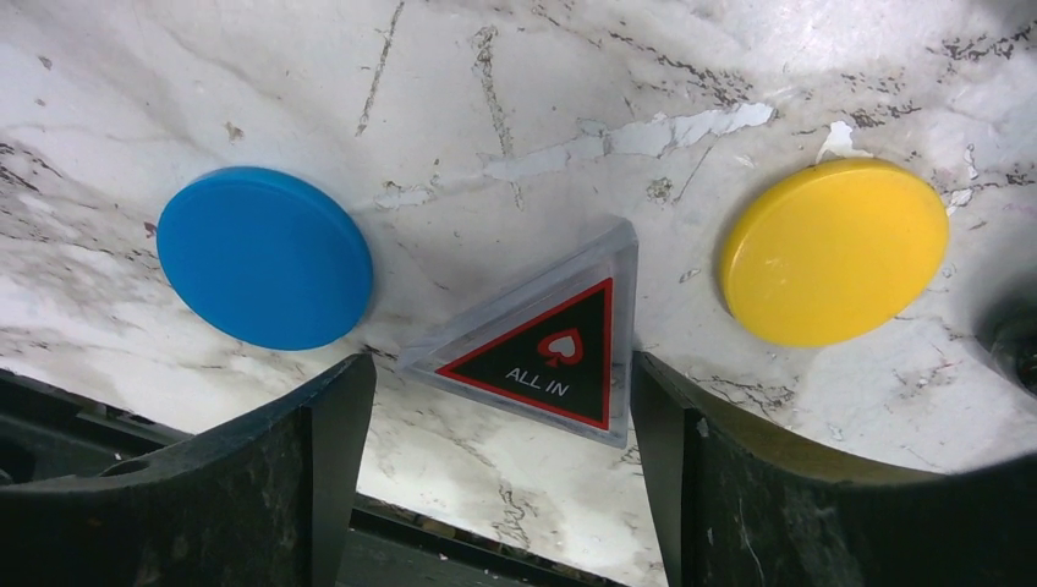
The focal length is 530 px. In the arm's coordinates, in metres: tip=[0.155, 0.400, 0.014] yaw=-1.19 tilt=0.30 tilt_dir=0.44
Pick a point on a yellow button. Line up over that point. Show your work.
Yellow button: at (837, 241)
Where the gripper would land: (502, 363)
Gap right in the image: about 0.079 m
Gap up in the image: about 0.041 m
Image right, in the arm's axes = (cos(yaw), sin(yaw)) = (cos(-1.19), sin(-1.19)) = (0.372, -0.928)
Image up, in the arm's axes = (-sin(yaw), cos(yaw)) = (0.928, 0.372)
Move = gap right * image right + gap up * image up = 0.079 * (0.372, -0.928) + 0.041 * (0.928, 0.372) = (0.067, -0.058) m
Target = tip + move = (0.155, 0.400) + (0.067, -0.058) = (0.222, 0.342) m
Distance to move = sqrt(0.067^2 + (-0.058)^2) = 0.089 m
Lined up before moving (within 0.02 m)? 0.089 >= 0.02, so no
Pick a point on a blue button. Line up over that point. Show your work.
Blue button: at (264, 256)
Where the gripper would land: (502, 363)
Gap right in the image: about -0.056 m
Gap up in the image: about 0.037 m
Image right, in the arm's axes = (cos(yaw), sin(yaw)) = (cos(-1.19), sin(-1.19)) = (0.372, -0.928)
Image up, in the arm's axes = (-sin(yaw), cos(yaw)) = (0.928, 0.372)
Move = gap right * image right + gap up * image up = -0.056 * (0.372, -0.928) + 0.037 * (0.928, 0.372) = (0.014, 0.066) m
Target = tip + move = (0.155, 0.400) + (0.014, 0.066) = (0.169, 0.466) m
Distance to move = sqrt(0.014^2 + 0.066^2) = 0.067 m
Lined up before moving (within 0.02 m)? 0.067 >= 0.02, so no
